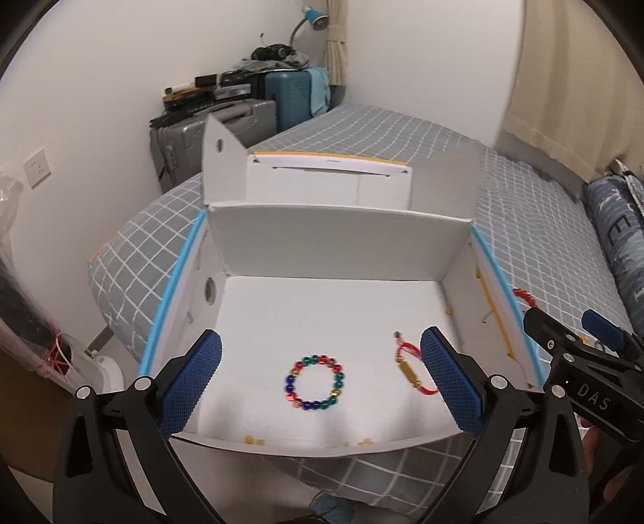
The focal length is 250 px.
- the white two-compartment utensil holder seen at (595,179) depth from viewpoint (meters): Not found.
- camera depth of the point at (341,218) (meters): 0.276
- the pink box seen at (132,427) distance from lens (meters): No pink box in view.
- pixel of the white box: (322,306)
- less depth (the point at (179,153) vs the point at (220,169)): point at (220,169)
